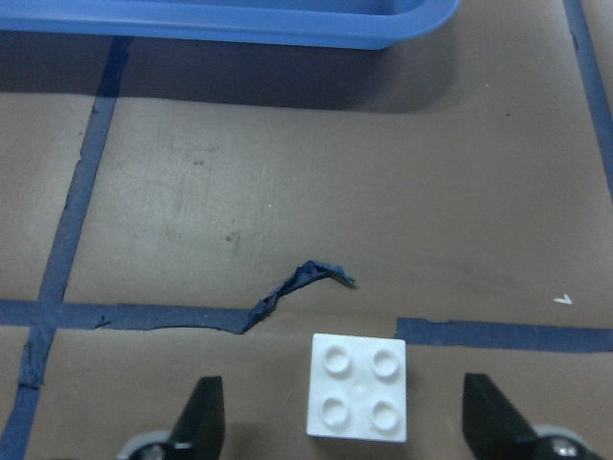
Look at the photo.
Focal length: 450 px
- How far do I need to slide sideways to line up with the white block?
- 5 mm to the right
